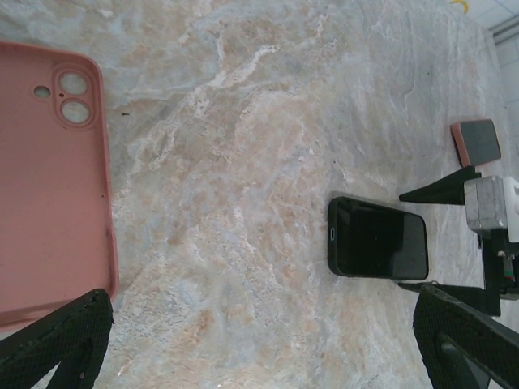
Question: A crop window starts centred on the image; to move it farther from the dark phone, should it slide right or left?
Answer: left

Question: Is the statement 'the dark phone is to the left of the gripper, as the camera sees it' true or false?
Answer: false

